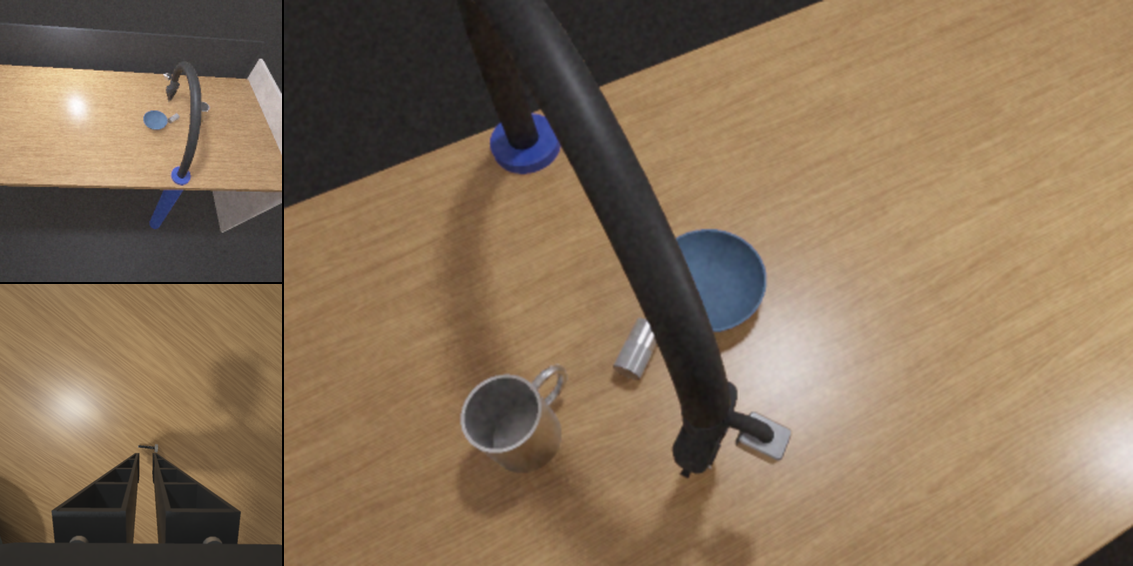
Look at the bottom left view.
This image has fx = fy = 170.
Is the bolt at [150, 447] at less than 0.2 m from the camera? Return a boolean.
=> True
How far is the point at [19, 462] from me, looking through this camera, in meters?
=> 0.152 m
